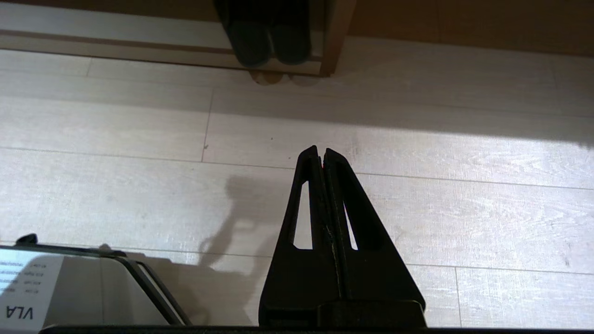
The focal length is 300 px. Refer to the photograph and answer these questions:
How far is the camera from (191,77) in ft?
2.460

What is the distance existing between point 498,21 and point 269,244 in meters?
0.910

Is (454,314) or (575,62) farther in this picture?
(575,62)

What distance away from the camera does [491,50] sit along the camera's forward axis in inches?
33.21

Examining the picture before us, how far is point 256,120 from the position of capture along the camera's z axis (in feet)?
2.389

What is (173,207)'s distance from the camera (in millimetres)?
652

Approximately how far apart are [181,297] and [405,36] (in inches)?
33.66

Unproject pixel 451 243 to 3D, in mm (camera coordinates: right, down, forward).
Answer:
(349, 178, 676)

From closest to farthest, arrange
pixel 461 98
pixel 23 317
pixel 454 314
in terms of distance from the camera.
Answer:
1. pixel 23 317
2. pixel 454 314
3. pixel 461 98

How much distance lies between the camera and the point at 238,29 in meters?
0.689

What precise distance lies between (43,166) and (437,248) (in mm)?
893

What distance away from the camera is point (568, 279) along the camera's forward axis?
67.6 centimetres

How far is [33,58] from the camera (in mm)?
732

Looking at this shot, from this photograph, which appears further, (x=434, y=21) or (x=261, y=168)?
(x=434, y=21)

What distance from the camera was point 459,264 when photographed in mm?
664

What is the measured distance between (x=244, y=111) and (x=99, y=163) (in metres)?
0.345

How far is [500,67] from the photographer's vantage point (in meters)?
0.829

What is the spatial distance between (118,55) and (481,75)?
3.103 ft

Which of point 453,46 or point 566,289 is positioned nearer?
point 566,289

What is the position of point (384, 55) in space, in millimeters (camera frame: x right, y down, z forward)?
(232, -297, 810)

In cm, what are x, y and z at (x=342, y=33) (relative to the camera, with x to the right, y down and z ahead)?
(9.1, -27.4, 62.2)

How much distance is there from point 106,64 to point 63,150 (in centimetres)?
23.4

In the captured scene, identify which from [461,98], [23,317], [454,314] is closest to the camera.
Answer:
[23,317]
